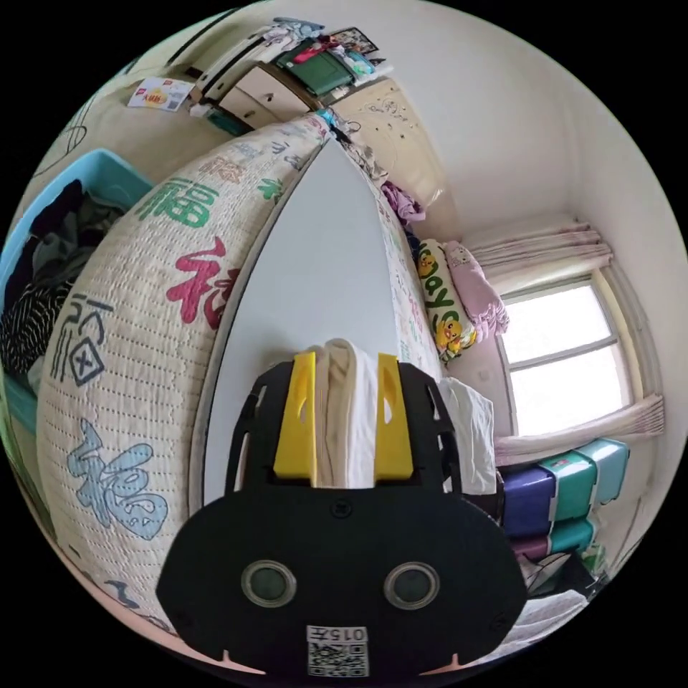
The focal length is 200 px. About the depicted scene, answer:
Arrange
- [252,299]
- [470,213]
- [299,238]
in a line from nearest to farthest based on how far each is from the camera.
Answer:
[252,299], [299,238], [470,213]

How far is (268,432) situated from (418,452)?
0.058m

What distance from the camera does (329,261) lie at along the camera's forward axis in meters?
0.381

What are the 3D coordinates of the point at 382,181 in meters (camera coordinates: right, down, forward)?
(0.293, -1.352, 1.257)

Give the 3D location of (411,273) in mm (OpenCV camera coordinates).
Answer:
(480, -561, 1354)

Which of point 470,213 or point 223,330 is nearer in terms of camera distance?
point 223,330

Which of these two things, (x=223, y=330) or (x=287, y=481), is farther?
(x=223, y=330)

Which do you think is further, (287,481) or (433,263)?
(433,263)

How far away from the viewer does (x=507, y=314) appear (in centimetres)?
126.4

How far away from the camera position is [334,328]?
0.338 m

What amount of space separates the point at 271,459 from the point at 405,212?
2.081m

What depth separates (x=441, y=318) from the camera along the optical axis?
1.409 meters

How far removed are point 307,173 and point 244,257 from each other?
15.05 inches

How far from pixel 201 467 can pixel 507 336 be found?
258.0cm

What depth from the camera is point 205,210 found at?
0.186m

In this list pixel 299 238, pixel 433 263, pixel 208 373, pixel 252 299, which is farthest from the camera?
pixel 433 263

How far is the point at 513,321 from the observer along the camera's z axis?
1.809 metres

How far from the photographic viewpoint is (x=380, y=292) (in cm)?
59.2

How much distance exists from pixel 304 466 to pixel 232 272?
23.9 centimetres

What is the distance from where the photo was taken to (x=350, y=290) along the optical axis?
1.400 feet

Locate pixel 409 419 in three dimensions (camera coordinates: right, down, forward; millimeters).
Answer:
(27, 29, 78)

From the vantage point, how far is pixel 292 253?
0.293 m

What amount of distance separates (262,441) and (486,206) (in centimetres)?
295.6
